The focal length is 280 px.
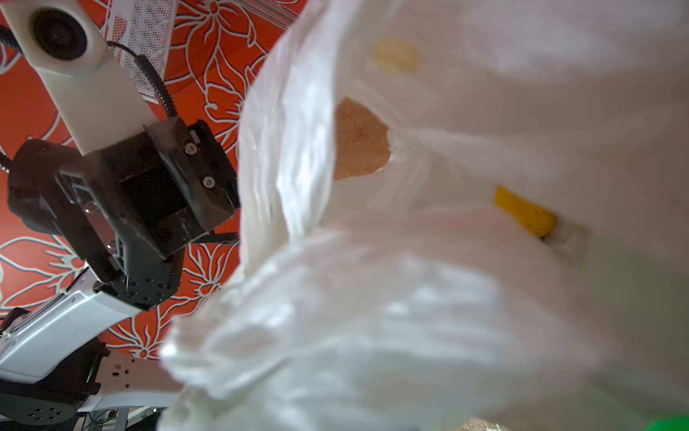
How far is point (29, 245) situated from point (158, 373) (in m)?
0.457

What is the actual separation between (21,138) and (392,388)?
839 millimetres

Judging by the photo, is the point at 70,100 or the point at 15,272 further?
the point at 15,272

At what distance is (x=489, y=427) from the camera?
250 mm

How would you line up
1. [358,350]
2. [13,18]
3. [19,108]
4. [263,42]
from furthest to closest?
[263,42] → [19,108] → [13,18] → [358,350]

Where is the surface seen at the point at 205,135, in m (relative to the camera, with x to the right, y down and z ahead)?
(-0.093, -0.050, 0.177)

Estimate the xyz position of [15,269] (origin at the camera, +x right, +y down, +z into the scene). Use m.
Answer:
(-0.725, 0.111, 0.542)

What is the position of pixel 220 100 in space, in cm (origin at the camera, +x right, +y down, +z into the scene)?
(-32.6, -28.1, 69.6)

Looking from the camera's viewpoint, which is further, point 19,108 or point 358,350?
point 19,108

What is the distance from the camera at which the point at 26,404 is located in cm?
30.4

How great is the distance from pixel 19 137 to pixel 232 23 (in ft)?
1.708

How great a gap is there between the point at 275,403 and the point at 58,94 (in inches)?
7.50

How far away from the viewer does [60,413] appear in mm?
330

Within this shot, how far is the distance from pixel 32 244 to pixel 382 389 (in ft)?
2.794

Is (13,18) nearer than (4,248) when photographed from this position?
Yes

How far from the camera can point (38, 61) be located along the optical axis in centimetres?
12.8

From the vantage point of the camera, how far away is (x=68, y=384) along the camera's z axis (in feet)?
1.091

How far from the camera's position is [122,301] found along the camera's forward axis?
26.1cm

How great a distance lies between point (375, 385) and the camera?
68mm

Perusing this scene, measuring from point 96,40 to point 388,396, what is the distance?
0.701 ft

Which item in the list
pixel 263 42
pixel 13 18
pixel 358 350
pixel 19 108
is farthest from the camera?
pixel 263 42

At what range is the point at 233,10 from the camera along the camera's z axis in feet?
2.202

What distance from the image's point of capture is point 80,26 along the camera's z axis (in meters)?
0.136
